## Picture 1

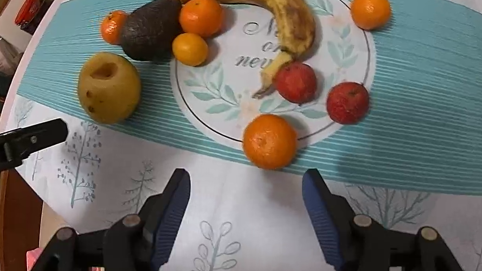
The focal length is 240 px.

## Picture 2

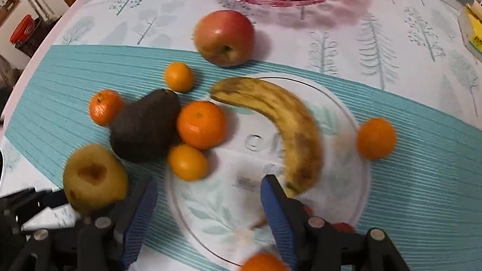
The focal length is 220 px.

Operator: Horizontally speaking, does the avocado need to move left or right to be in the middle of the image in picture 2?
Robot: right
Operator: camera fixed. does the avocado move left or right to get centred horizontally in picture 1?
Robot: right
